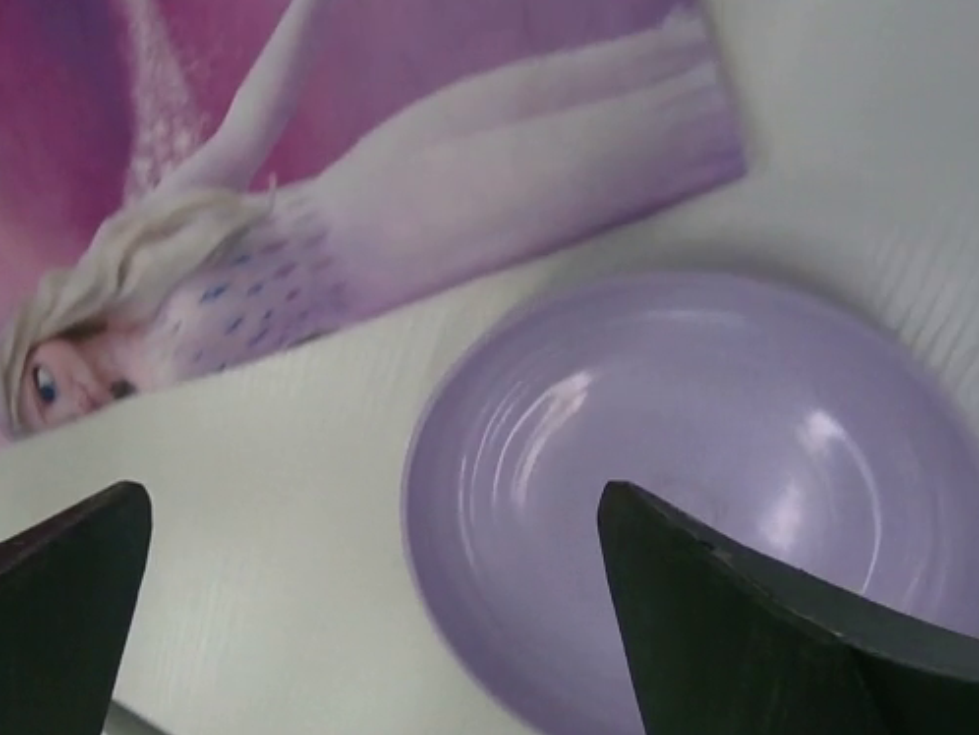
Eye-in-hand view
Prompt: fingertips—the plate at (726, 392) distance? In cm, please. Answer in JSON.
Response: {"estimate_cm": 16.9}

